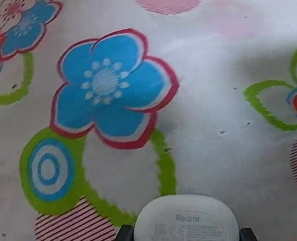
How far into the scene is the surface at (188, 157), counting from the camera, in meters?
Maybe 0.13 m.

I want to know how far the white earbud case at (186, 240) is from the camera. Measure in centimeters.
Around 9 cm.

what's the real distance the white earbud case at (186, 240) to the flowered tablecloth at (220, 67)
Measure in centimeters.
Around 11 cm.

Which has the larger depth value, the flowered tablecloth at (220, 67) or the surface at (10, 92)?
The surface at (10, 92), it's more distant.

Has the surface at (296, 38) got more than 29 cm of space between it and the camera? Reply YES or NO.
NO

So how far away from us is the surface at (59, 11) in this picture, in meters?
About 0.19 m from the camera.

